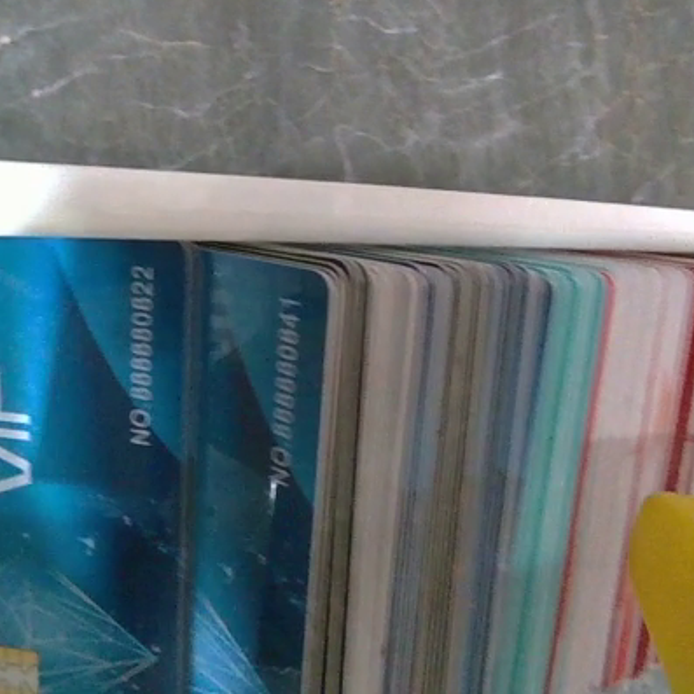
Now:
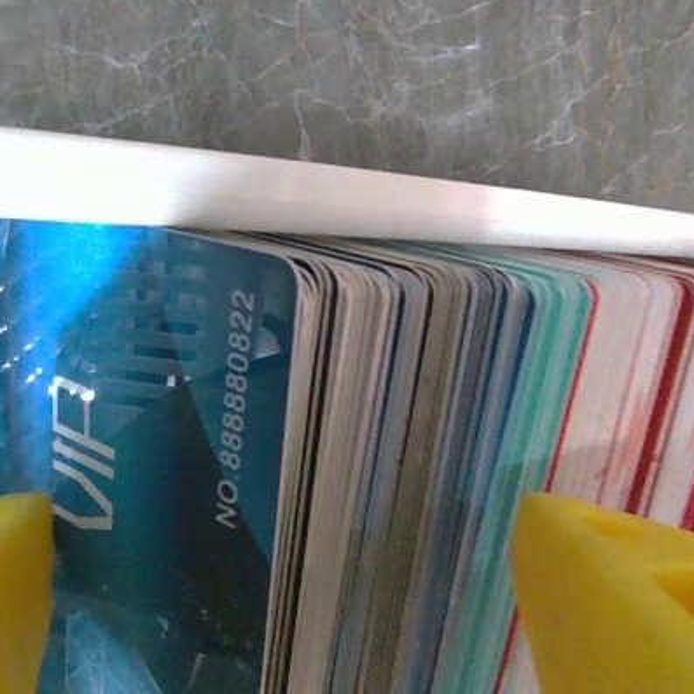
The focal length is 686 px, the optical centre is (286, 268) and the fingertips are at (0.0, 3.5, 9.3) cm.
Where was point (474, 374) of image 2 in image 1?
[503, 356]
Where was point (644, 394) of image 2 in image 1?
[670, 376]
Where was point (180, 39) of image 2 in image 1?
[236, 90]
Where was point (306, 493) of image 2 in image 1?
[352, 459]
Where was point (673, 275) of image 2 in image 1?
[691, 267]
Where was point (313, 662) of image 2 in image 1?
[372, 608]
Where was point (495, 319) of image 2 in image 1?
[518, 306]
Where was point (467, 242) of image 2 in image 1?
[492, 244]
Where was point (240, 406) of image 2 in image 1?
[291, 387]
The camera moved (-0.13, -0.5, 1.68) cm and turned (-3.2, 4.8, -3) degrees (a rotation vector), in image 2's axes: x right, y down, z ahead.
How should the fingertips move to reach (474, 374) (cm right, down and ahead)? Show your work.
Match in image 1: (503, 356)
Lens distortion: small
Corrected for the turn = (503, 356) rotated by (3.2, -4.8, 3) degrees = (436, 325)
Parallax in y = 325 - 374 = -49 px
Pixels from centre = 325 - 268 = 57 px
Depth = (focal length * move down - pixels from centre * move ahead) / parallax = (686 * (-0.5) - 57 * 1.68) / (-49) = (-343 - 95.76) / (-49) = -438.76 / (-49) = 9.0 cm
Right of the camera = (x - centre x) * depth / focal length = (474 - 286) * 9.0 / 686 = 2.5 cm
Down from the camera = (y - centre y) * depth / focal length = (374 - 268) * 9.0 / 686 = 1.4 cm
From the fingertips = (right, down, depth) - fingertips = (2.5, 1.4, 9.0) - (0.0, 3.5, 9.3) = (2.5, -2.1, -0.3) cm
Between the fingers? no
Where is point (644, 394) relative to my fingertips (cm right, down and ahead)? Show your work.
Match in image 1: (670, 376)
Lens distortion: small
Corrected for the turn = (670, 376) rotated by (3.2, -4.8, 3) degrees = (590, 351)
Parallax in x = 590 - 644 = -54 px
Pixels from centre = 590 - 286 = 304 px
Depth = (focal length * move right - pixels from centre * move ahead) / parallax = (686 * (-0.13) - 304 * 1.68) / (-54) = (-89.18 - 510.72) / (-54) = -599.9 / (-54) = 11.1 cm
Right of the camera = (x - centre x) * depth / focal length = (644 - 286) * 11.1 / 686 = 5.8 cm
Down from the camera = (y - centre y) * depth / focal length = (394 - 268) * 11.1 / 686 = 2.0 cm
From the fingertips = (right, down, depth) - fingertips = (5.8, 2.0, 11.1) - (0.0, 3.5, 9.3) = (5.8, -1.5, 1.8) cm
Between the fingers? no
